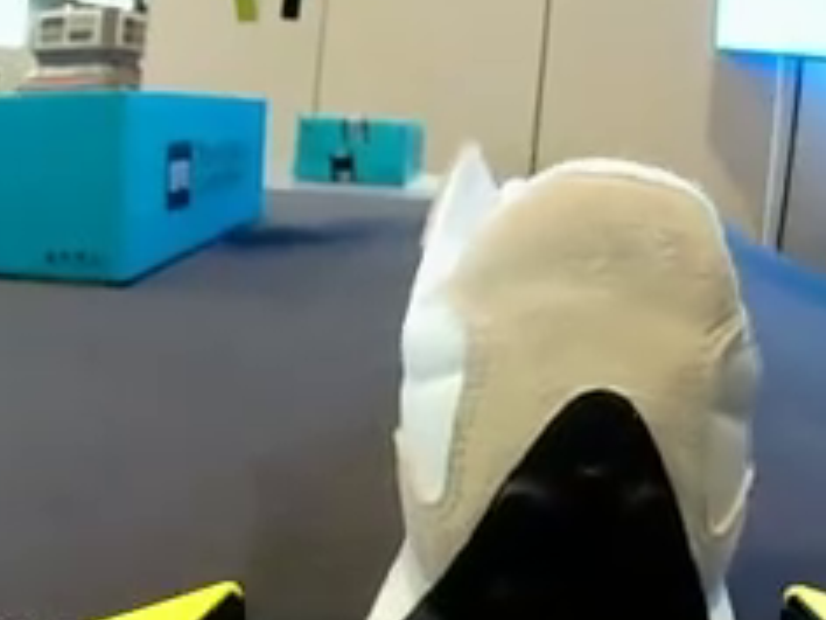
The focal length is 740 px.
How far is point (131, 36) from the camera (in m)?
3.712
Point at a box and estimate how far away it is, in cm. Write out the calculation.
Location: (341, 152)
Edge pixels: (295, 147), (421, 155)
Apparent span = √((421 - 295)² + (155 - 147)²) = 126 px
True span ≈ 31.5 cm
Distance from the camera = focal length · true span / apparent span = 740 · 31.5 / 126 = 185.0 cm
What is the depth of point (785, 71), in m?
2.121
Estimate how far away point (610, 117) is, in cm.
229.8
